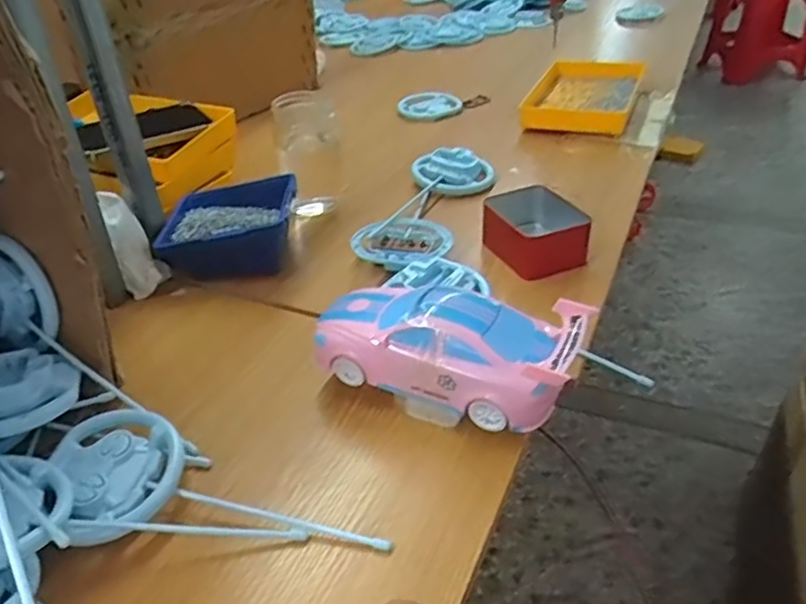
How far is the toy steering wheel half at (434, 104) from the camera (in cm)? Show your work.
Endpoints: (396, 106), (463, 106)
True size ≈ 10.9 cm
Size in the image = 463 − 396 = 67 px
Focal length ≈ 650 px
Distance from the camera = focal length × true size / size in the image = 650 × 10.9 / 67 = 105.7 cm
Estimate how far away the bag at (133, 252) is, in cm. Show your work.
Endpoints: (96, 193), (156, 289)
True size ≈ 11.8 cm
Size in the image = √((156 − 96)² + (289 − 193)²) = 113 px
Distance from the camera = focal length × true size / size in the image = 650 × 11.8 / 113 = 67.9 cm
